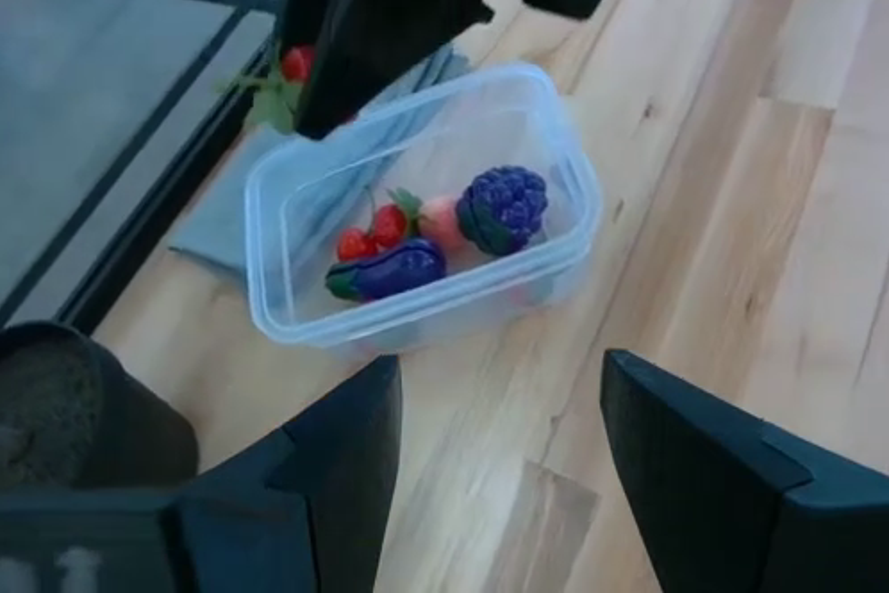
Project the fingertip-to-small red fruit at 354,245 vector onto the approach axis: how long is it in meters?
Approx. 0.247 m.

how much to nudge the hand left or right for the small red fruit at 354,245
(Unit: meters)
Left by 0.067 m.

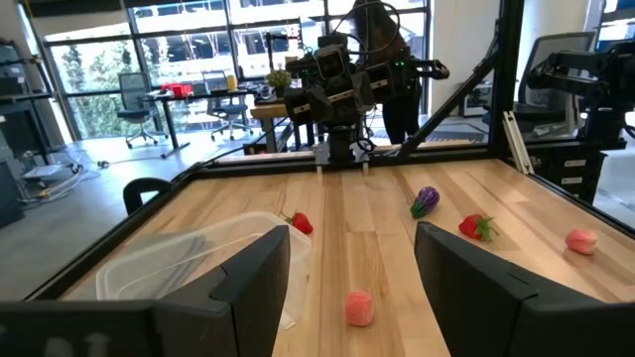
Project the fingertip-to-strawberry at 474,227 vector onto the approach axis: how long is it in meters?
Approx. 0.289 m.

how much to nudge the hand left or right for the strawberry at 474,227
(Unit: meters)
Right by 0.197 m.

